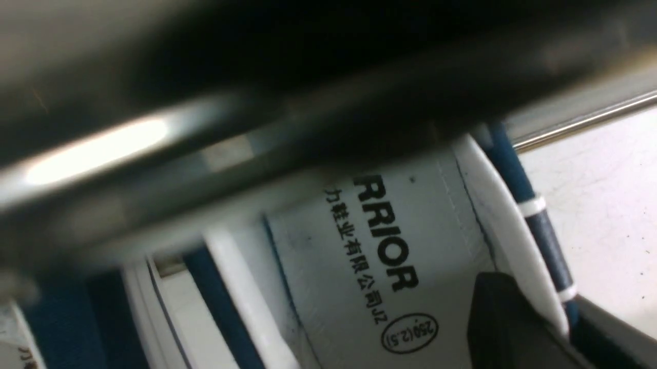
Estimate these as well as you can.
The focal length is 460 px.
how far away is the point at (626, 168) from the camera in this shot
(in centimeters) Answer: 23.2 centimeters
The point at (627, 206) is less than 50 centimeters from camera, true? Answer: Yes
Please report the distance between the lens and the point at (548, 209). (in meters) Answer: 0.235 meters
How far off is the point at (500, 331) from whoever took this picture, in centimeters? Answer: 9.1 centimeters
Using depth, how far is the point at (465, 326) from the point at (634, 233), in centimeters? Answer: 15.0 centimeters
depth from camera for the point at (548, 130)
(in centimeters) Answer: 23.7 centimeters
